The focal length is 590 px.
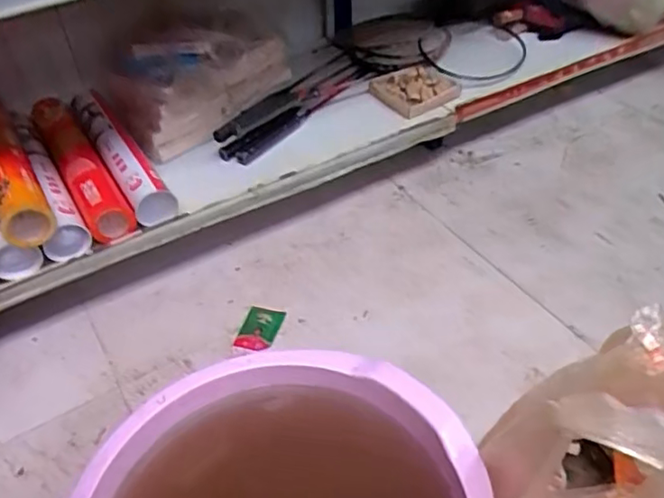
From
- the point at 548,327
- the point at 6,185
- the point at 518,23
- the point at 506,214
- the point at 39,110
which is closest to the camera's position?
the point at 6,185

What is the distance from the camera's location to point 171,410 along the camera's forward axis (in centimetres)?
62.0

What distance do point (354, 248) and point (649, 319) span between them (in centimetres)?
70.2

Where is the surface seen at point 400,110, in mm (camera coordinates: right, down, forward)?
(137, -279, 1192)

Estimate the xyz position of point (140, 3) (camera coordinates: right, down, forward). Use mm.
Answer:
(-310, -397, 957)

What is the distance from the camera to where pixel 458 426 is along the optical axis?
0.59m

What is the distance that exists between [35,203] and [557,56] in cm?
120.0

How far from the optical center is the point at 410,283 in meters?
1.00

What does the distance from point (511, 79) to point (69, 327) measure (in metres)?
1.04

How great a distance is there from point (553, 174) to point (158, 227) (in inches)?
30.60

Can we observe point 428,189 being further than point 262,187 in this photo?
Yes

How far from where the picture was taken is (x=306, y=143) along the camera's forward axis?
41.74 inches

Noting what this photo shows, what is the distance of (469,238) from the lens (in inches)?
41.38

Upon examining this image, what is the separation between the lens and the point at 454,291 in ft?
3.24

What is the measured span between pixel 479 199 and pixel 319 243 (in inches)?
13.17

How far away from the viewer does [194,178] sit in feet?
3.32

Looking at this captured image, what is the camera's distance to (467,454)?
1.886 ft

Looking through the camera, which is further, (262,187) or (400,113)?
(400,113)

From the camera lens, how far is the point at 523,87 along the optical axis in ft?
4.41

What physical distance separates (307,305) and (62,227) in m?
0.36

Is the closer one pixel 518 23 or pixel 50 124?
pixel 50 124

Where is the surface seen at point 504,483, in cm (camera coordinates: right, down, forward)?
(14.8, 20.1, 50.8)

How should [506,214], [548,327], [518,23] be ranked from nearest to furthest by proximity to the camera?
[548,327] → [506,214] → [518,23]
